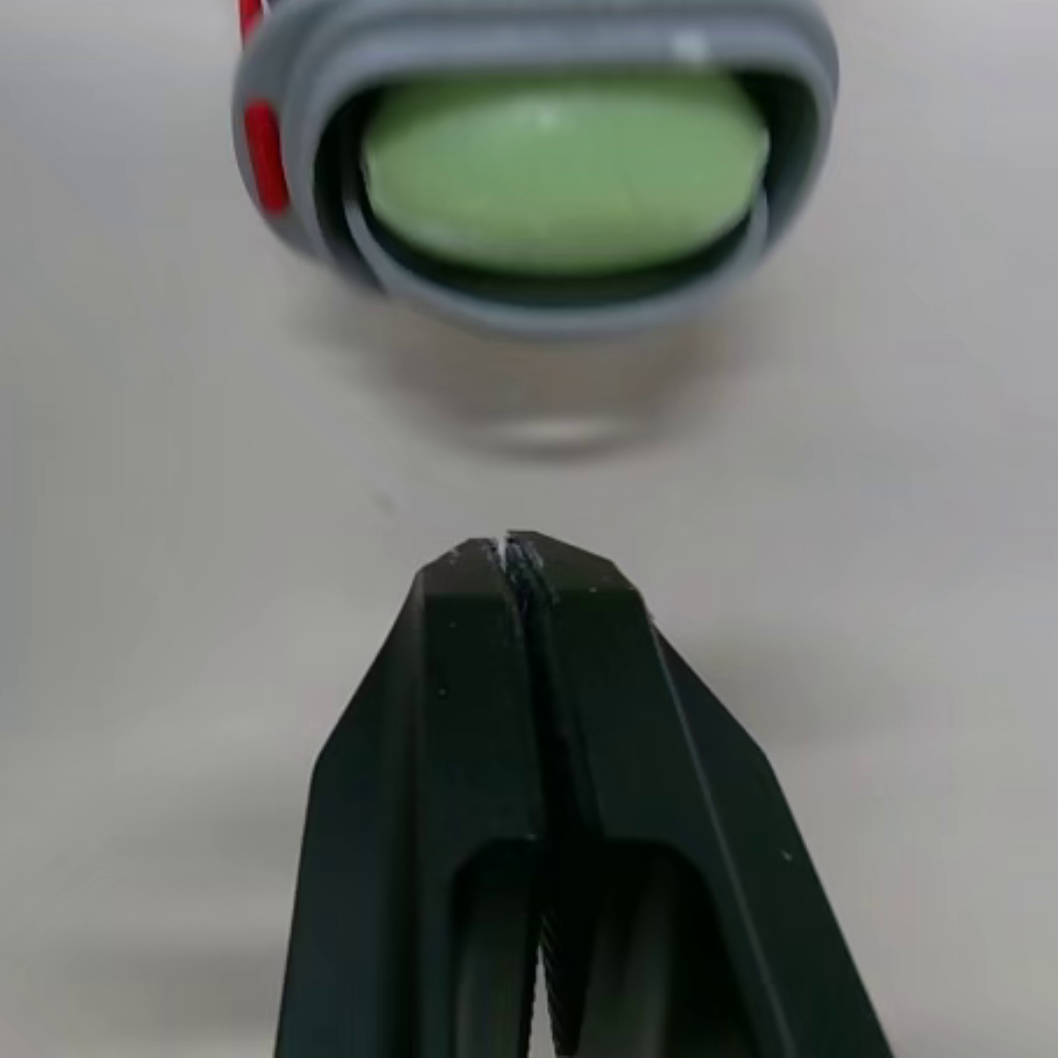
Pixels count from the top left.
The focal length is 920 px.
(1) What's the depth to the green soap bar at (523, 173) in mm? Tell me briefly.
Solution: About 94 mm from the camera.
(2) Hey, how wide's the green soap bar at (523, 173) in mm? Tell me briefly.
Solution: Best guess: 20 mm.
(3) In the real world, how long is the green soap bar at (523, 173) in mm? Tell me briefly.
Solution: Approximately 43 mm.
